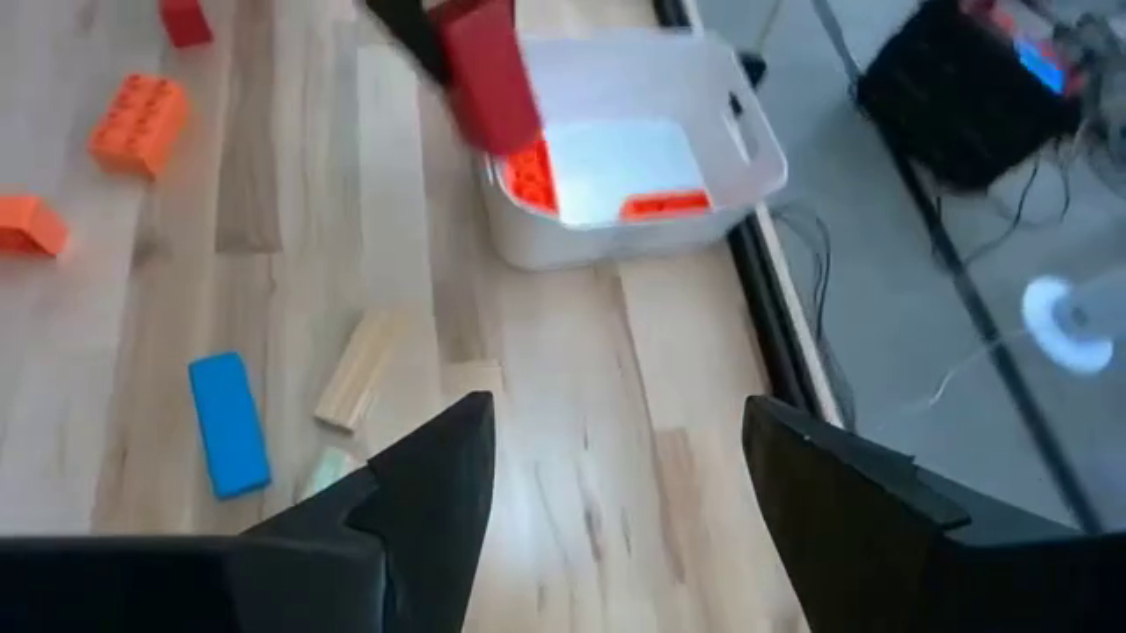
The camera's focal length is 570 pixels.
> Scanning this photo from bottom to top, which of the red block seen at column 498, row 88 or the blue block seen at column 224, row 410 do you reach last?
the red block
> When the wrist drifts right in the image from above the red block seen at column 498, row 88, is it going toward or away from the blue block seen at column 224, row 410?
away from
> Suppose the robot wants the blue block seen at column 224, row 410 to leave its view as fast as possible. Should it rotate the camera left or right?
right
